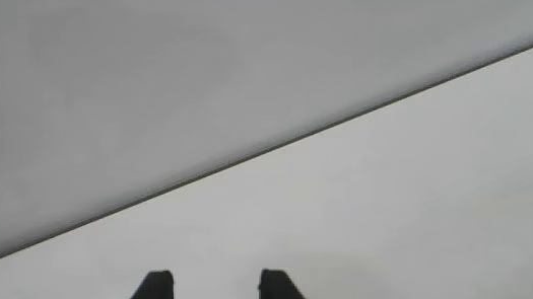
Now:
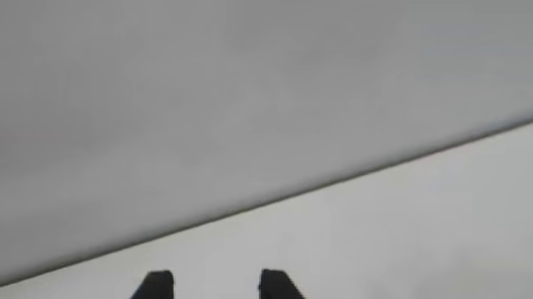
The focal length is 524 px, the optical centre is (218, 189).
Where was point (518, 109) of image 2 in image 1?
[327, 101]
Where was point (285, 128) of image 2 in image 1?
[70, 124]
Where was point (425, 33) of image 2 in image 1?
[228, 3]
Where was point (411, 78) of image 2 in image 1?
[218, 60]
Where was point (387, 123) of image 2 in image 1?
[196, 116]
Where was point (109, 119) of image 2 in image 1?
out of view
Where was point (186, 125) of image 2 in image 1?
out of view
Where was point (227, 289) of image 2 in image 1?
out of view
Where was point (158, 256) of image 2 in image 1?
out of view
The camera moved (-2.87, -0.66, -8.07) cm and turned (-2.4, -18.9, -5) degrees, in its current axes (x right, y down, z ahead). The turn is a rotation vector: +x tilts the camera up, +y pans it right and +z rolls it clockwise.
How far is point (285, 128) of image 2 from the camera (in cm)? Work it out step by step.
In image 1: (70, 124)
Lens distortion: small
Without the rotation = (70, 124) rotated by (2.4, 18.9, 5) degrees = (253, 99)
Parallax in x = 253 - 285 = -32 px
Pixels from centre = 253 - 218 = 35 px
Depth = (focal length × move right - pixels from centre × move ahead) / parallax = (524 × (-2.87) - 35 × (-8.07)) / (-32) = (-1503.88 - (-282.45)) / (-32) = -1221.43 / (-32) = 38.2 cm
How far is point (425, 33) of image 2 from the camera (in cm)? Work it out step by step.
In image 1: (228, 3)
Lens distortion: small
Without the rotation = (228, 3) rotated by (2.4, 18.9, 5) degrees = (430, -27)
Parallax in y = -27 - 33 = -60 px
Pixels from centre = -27 - 189 = -216 px
Depth = (focal length × move down - pixels from centre × move ahead) / parallax = (524 × (-0.66) - (-216) × (-8.07)) / (-60) = (-345.84 - 1743.12) / (-60) = -2088.96 / (-60) = 34.8 cm
